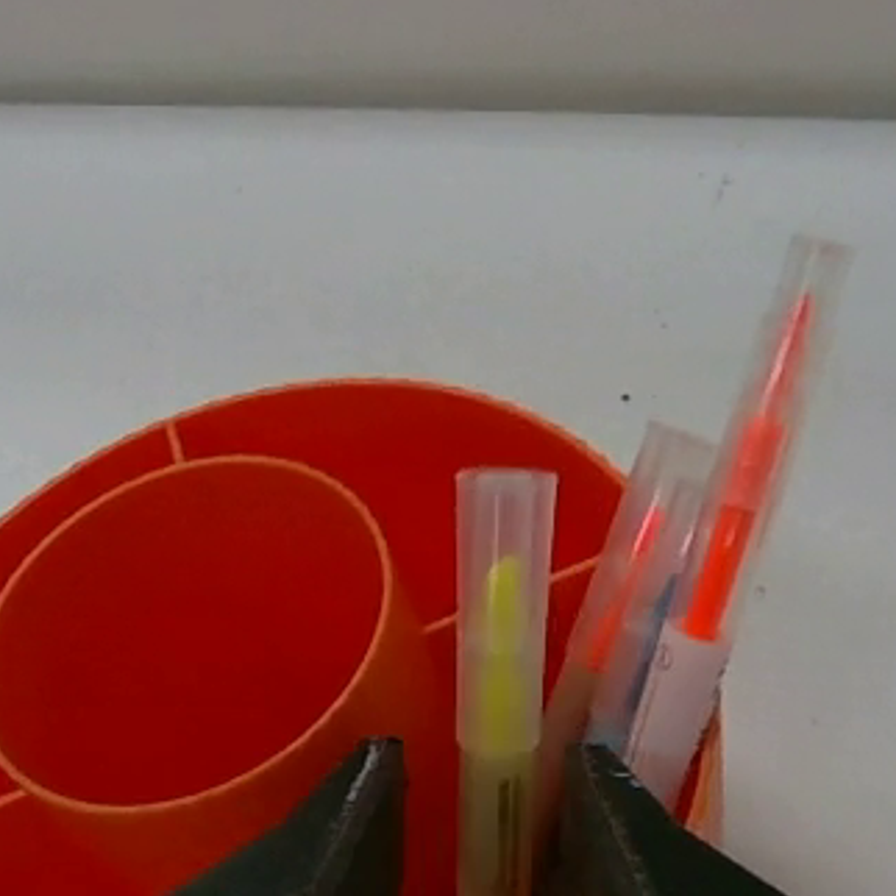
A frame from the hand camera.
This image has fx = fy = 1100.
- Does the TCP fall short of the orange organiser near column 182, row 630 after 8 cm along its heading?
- No
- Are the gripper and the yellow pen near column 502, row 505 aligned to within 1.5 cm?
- No
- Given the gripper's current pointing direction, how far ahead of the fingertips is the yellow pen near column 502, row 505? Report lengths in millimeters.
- 11 mm
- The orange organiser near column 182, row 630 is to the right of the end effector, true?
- No
